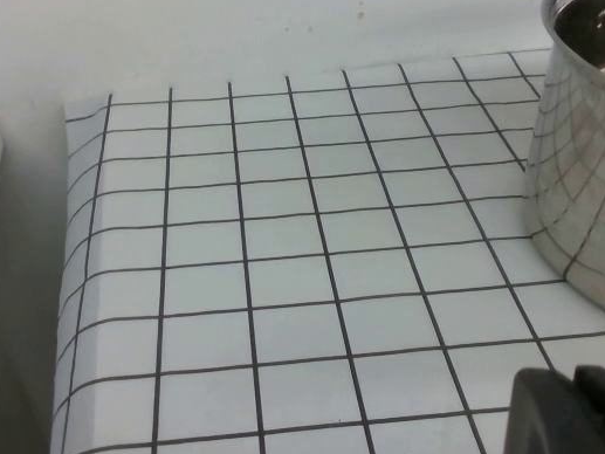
1. What's the as-the-crow-flies distance from the point at x=325, y=404 to the point at x=544, y=155?
(a) 101 mm
(b) 188 mm
(c) 655 mm
(d) 351 mm
(b) 188 mm
2. How far is the point at x=253, y=260 from the point at x=391, y=140?
(a) 1145 mm
(b) 317 mm
(c) 602 mm
(d) 167 mm
(d) 167 mm
3. Let me check the distance from the point at x=54, y=66 to the point at x=45, y=415.
(a) 439 mm
(b) 214 mm
(a) 439 mm
4. Find which of the point at x=45, y=415 and the point at x=253, y=260 lies farther from the camera.
(a) the point at x=45, y=415
(b) the point at x=253, y=260
(a) the point at x=45, y=415
5. Need depth of the point at x=596, y=160 from the camera.
(a) 223 mm
(b) 350 mm
(c) 866 mm
(d) 551 mm
(b) 350 mm
6. How far into the scene is the point at x=54, y=66, counting from the camera?
(a) 573 mm
(b) 1154 mm
(a) 573 mm
7. Is the point at x=325, y=404 or the point at x=391, y=140 the nearer one?
(a) the point at x=391, y=140
(b) the point at x=325, y=404
(b) the point at x=325, y=404
